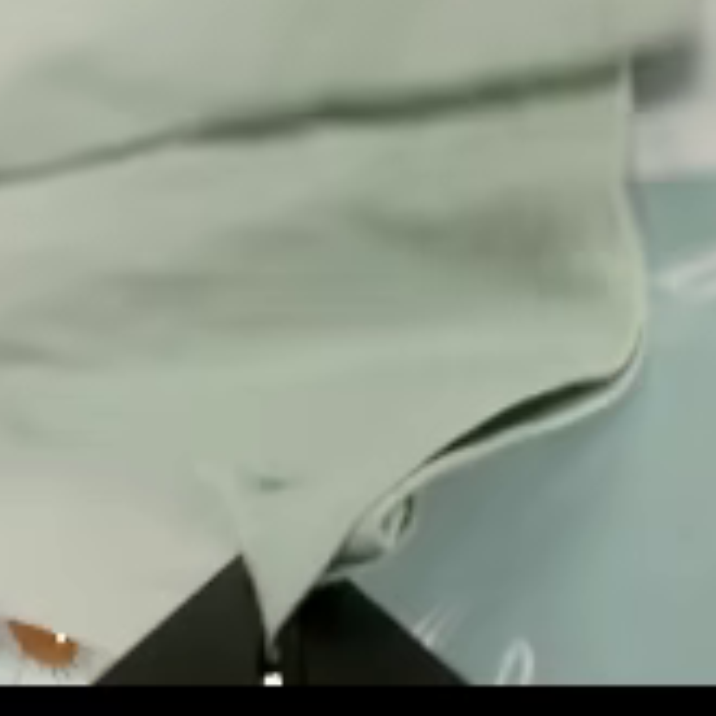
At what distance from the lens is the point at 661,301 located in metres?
0.22

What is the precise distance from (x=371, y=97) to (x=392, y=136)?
1.0 cm

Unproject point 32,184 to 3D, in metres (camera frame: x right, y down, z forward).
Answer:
(-0.096, -0.052, 0.289)

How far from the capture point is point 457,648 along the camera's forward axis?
0.26m

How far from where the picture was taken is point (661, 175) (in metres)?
0.21

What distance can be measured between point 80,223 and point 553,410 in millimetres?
144

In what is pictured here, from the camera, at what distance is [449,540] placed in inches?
10.12

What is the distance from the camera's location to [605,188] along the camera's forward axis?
0.22 meters

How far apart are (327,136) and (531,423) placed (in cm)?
8.4

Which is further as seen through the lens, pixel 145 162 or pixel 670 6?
pixel 145 162

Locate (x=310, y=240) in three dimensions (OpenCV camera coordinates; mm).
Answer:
(-12, -30, 251)

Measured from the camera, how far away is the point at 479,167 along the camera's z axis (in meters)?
0.23

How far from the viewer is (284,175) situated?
250mm

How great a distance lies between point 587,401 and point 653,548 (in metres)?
0.04

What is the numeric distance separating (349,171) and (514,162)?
0.132 ft

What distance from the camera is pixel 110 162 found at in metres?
0.28

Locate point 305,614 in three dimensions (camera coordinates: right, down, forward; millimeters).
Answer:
(-8, 41, 157)

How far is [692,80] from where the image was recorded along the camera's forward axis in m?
0.20

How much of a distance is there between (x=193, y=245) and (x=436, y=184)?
72 mm
